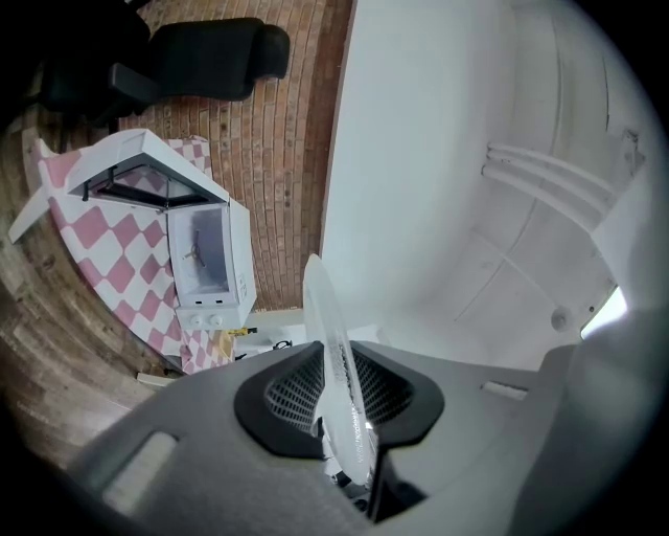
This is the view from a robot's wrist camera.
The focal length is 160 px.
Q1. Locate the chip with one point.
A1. I can't spot any chip.

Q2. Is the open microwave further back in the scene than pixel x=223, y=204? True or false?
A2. true

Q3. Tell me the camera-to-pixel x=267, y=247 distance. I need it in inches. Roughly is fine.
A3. Approximately 46 inches.

